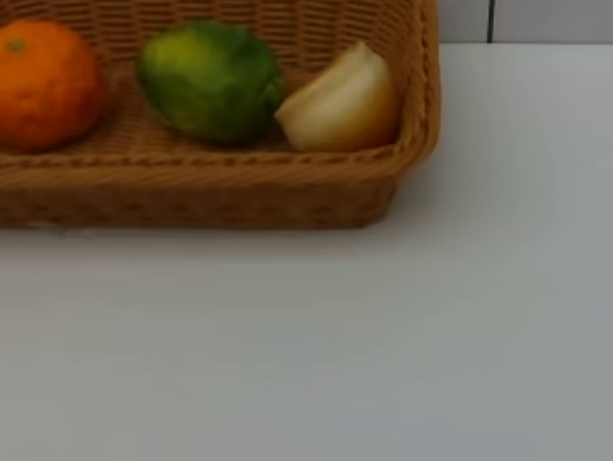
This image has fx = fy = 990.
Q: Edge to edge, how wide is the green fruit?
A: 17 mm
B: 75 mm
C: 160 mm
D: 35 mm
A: B: 75 mm
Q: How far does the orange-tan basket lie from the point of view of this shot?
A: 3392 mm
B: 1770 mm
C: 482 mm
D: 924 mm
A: C: 482 mm
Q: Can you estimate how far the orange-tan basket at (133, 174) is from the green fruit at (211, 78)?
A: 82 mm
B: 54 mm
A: A: 82 mm
